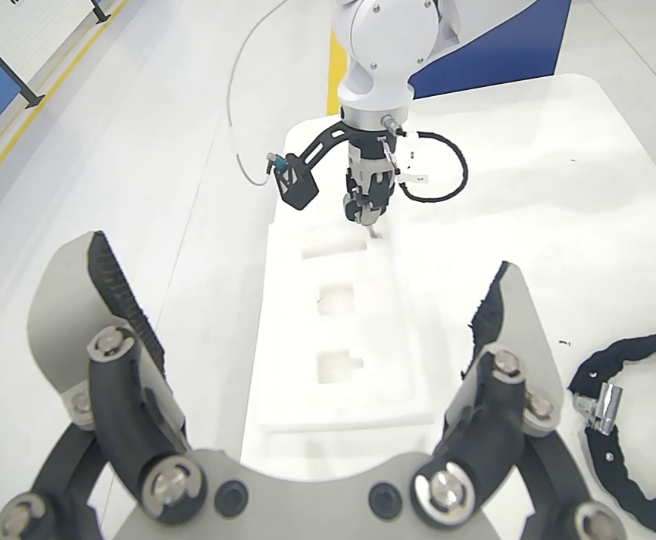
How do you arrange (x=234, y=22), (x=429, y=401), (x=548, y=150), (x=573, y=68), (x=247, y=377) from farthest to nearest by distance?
(x=234, y=22)
(x=573, y=68)
(x=247, y=377)
(x=548, y=150)
(x=429, y=401)

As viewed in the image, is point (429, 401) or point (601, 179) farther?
point (601, 179)

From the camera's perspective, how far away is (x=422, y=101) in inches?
28.37

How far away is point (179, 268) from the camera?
142.2 cm

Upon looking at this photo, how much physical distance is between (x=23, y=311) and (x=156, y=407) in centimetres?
193.0

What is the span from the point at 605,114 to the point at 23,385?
1.900 metres

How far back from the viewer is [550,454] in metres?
0.081

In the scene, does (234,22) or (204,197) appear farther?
(234,22)

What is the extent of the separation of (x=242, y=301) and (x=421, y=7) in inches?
43.87

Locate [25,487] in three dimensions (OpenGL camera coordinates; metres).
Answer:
(-0.971, -0.705, -1.098)

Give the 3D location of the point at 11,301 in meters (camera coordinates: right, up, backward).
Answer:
(-1.445, -0.149, -1.550)

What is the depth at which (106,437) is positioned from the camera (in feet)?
0.232

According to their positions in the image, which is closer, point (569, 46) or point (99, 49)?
point (569, 46)

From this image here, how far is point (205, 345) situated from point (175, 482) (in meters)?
1.248

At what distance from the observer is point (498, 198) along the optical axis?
55.7 cm

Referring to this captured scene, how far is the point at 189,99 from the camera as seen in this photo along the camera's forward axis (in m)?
2.102

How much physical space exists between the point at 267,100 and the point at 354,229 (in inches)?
65.34

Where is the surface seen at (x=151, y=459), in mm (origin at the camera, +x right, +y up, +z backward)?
(-33, -36, -68)

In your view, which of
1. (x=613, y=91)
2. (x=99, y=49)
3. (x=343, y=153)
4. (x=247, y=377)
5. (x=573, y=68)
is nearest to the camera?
(x=343, y=153)

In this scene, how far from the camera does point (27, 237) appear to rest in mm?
1775

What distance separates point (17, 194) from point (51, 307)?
269.0 centimetres

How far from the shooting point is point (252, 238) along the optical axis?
1418 millimetres

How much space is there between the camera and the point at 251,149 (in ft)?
5.643
